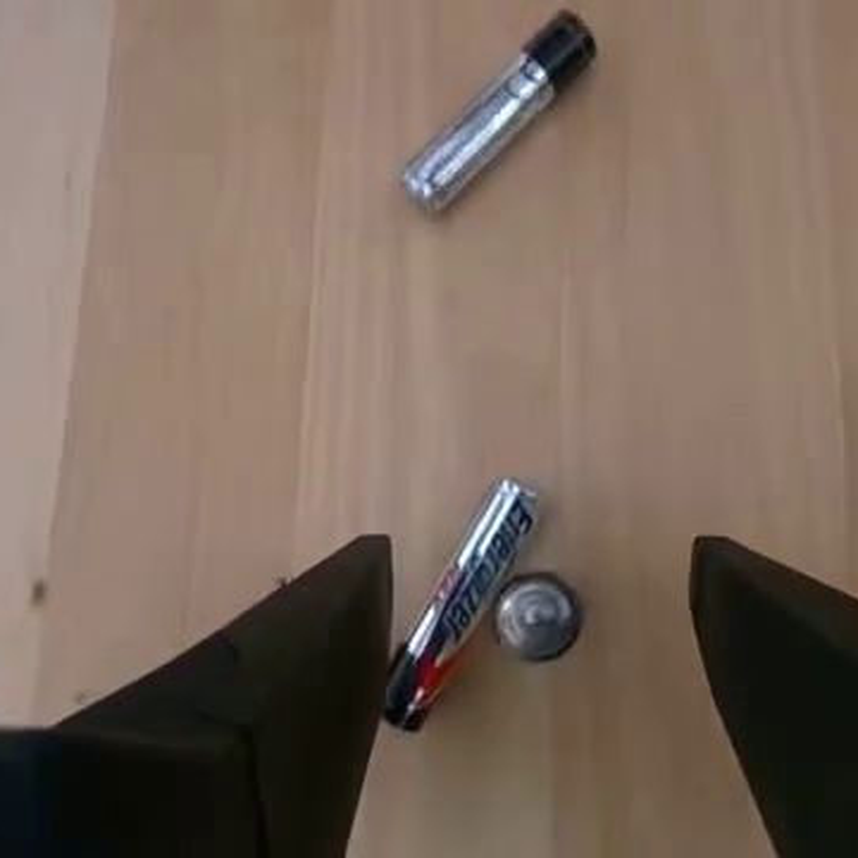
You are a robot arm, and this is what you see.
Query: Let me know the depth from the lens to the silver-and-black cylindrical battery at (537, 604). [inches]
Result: Roughly 4.9 inches.
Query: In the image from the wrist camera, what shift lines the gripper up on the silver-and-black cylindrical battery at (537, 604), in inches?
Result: 0.1 inches to the left, then 0.5 inches down.
